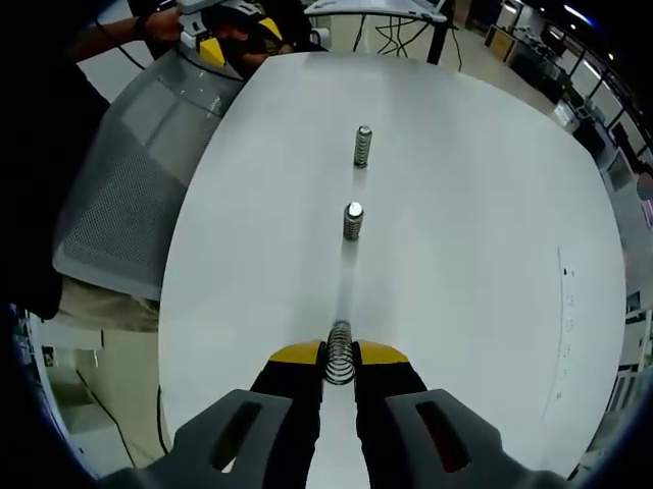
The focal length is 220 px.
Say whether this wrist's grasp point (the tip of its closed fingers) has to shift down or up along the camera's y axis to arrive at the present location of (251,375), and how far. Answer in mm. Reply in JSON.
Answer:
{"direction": "down", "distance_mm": 66}

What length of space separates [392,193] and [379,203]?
0.070ft

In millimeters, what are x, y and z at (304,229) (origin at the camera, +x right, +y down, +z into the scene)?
(-32, -19, 220)

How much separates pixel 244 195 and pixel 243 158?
0.06 m

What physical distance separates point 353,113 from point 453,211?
19.6cm

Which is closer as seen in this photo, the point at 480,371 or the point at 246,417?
the point at 246,417

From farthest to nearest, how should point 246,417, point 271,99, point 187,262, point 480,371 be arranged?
point 271,99, point 187,262, point 480,371, point 246,417

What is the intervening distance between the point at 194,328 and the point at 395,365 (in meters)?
0.22

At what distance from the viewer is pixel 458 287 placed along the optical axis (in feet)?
0.65

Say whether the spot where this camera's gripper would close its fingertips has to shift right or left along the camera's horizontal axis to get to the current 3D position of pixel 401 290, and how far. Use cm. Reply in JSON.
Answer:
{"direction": "right", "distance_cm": 6.0}

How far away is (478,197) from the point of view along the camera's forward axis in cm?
22.9

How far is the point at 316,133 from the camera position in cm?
25.9

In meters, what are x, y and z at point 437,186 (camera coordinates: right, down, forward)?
(0.123, -0.074, 0.233)

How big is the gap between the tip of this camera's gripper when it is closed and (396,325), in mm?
86

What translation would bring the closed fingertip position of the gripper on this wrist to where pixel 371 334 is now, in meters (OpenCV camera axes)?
(0.030, 0.019, 0.064)

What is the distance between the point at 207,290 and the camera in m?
0.20

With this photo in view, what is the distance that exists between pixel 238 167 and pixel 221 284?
0.494 feet

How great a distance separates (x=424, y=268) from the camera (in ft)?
0.68

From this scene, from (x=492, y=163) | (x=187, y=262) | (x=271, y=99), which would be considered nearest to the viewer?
(x=187, y=262)

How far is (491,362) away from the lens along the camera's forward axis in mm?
172

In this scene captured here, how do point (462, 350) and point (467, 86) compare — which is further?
point (467, 86)

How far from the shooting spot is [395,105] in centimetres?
27.8

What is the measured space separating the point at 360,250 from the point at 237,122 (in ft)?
0.91

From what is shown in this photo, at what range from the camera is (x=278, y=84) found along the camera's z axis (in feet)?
1.00

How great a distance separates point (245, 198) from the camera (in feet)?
0.77

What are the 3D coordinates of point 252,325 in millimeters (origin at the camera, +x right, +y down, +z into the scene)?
(-82, 77, 193)

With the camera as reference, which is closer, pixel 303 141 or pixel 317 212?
pixel 317 212
